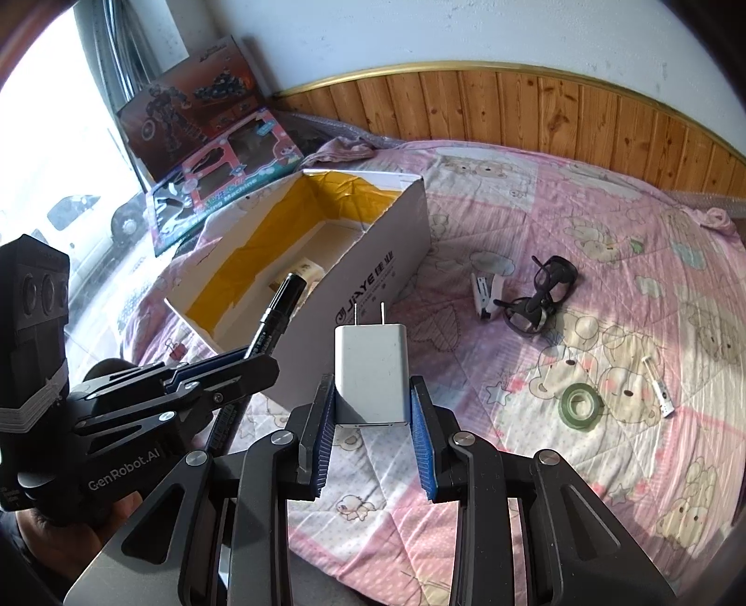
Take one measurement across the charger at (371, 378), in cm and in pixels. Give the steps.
Physical size ≈ 4.2 cm
Opposite edges: (370, 324), (373, 425)
Size in pixels = sqrt((373 - 370)^2 + (425 - 324)^2) = 101 px
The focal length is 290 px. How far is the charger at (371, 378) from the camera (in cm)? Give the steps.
Depth = focal length * physical size / size in pixels = 290 * 4.2 / 101 = 12.1 cm
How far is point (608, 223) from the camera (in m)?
0.362
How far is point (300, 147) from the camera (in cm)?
74.4
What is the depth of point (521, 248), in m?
0.375
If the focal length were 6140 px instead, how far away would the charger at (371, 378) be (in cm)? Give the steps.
Depth = focal length * physical size / size in pixels = 6140 * 4.2 / 101 = 255.3 cm
